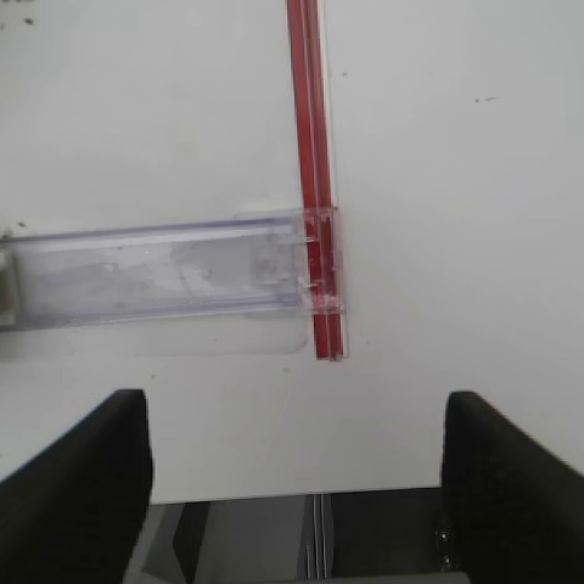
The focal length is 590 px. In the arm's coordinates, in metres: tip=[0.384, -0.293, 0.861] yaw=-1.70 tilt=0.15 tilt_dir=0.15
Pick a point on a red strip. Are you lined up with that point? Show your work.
Red strip: at (314, 169)
Where the gripper would land: (306, 301)
Gap right in the image ≈ 0.002 m
Gap up in the image ≈ 0.048 m
Image right, in the arm's axes = (cos(yaw), sin(yaw)) = (cos(-1.70), sin(-1.70)) = (-0.129, -0.992)
Image up, in the arm's axes = (-sin(yaw), cos(yaw)) = (0.992, -0.129)
Move = gap right × image right + gap up × image up = 0.002 × (-0.129, -0.992) + 0.048 × (0.992, -0.129) = (0.047, -0.008) m
Target = tip + move = (0.384, -0.293) + (0.047, -0.008) = (0.431, -0.301) m
Length of the move = √(0.047² + (-0.008)²) = 0.048 m
Lined up (within 0.02 m)? 0.048 ≥ 0.02, so no
